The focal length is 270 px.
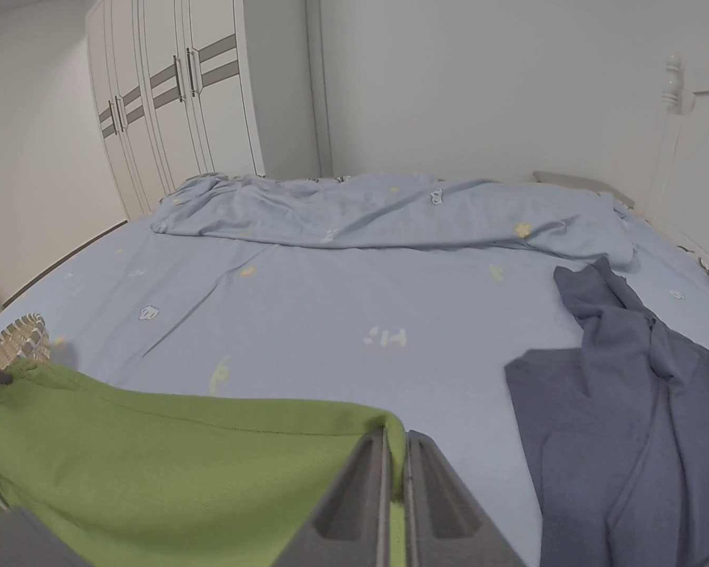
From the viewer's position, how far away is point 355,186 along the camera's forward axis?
2.297 feet

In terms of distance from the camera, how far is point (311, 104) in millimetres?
1377

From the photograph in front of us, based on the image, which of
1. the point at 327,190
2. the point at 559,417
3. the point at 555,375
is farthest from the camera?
the point at 327,190

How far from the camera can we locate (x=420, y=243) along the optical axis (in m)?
0.494

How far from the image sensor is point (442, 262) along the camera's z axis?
0.450 meters

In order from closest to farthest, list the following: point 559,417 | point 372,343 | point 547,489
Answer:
point 547,489 → point 559,417 → point 372,343

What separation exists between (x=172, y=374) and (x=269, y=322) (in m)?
0.142

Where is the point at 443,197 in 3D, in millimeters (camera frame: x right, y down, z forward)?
(187, -186, 551)

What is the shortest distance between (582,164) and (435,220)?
1.179 metres

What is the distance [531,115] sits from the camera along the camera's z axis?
39.62 inches

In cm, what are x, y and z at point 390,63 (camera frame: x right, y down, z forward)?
(14.7, -109.6, 113.9)

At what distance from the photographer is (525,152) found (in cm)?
111.0

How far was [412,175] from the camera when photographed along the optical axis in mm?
725

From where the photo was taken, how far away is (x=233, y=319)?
0.377 meters

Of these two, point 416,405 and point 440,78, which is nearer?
point 416,405

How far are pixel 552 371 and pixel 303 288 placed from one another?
35.5 centimetres

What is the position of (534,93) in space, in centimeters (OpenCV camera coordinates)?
(80.7, -90.4, 95.0)

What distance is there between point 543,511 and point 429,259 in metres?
0.392

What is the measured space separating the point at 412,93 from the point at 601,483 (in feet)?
5.032

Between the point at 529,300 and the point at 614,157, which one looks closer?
the point at 529,300

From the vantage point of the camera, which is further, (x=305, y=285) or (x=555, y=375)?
(x=305, y=285)

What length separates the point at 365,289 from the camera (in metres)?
0.405

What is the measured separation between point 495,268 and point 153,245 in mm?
875
